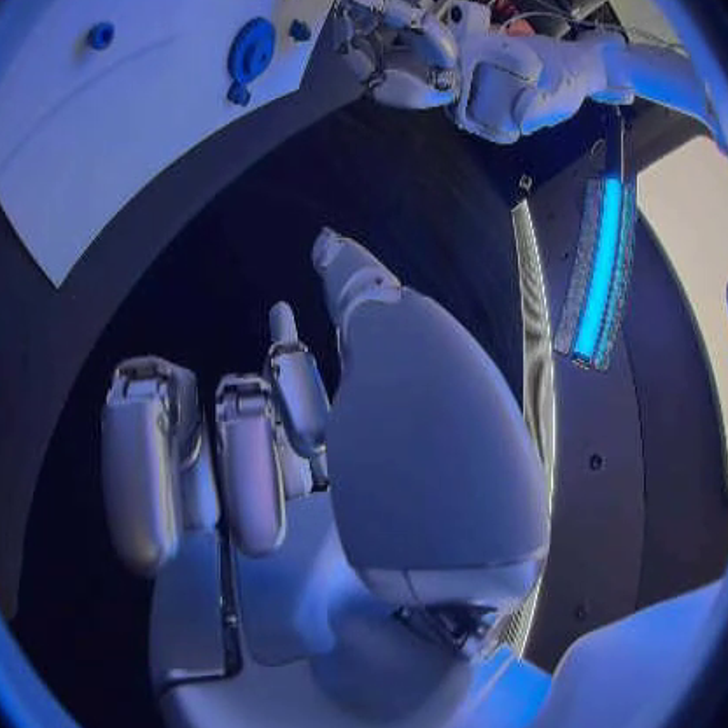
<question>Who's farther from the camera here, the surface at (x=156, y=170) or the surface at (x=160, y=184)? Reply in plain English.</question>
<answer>It would be the surface at (x=160, y=184).</answer>
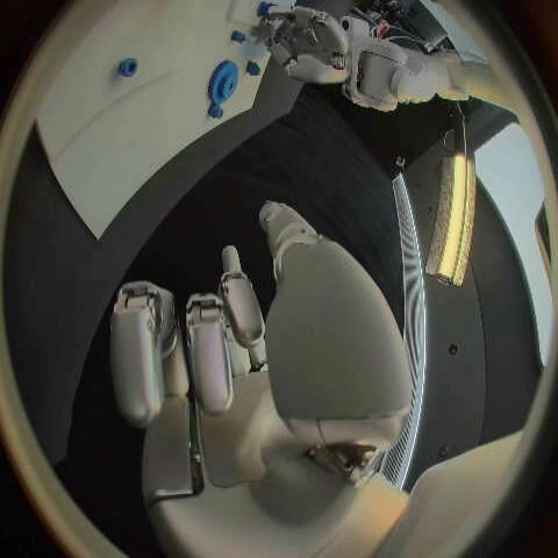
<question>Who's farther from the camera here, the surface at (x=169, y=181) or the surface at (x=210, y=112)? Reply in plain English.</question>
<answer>It would be the surface at (x=169, y=181).</answer>
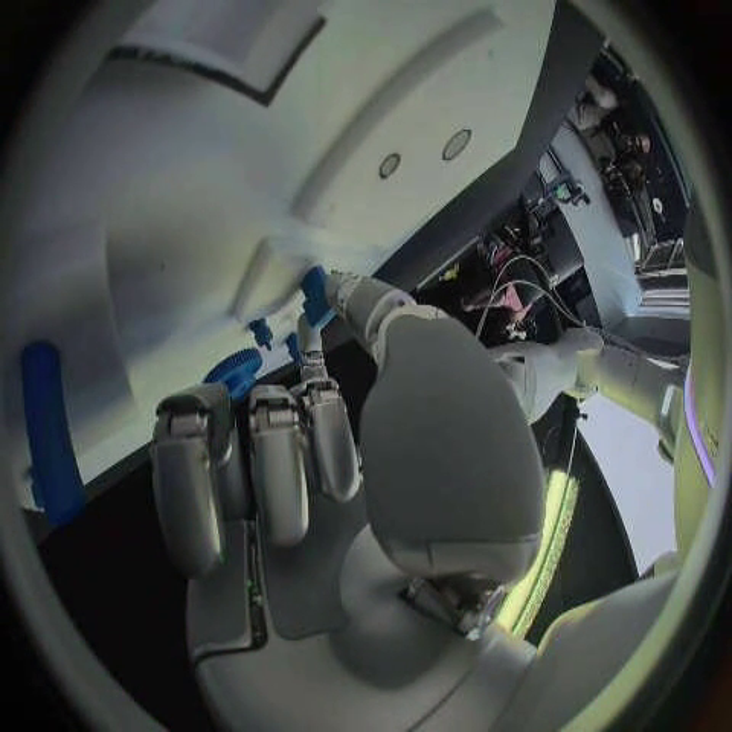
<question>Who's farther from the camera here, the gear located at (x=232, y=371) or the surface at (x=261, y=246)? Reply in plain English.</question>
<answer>It would be the gear located at (x=232, y=371).</answer>
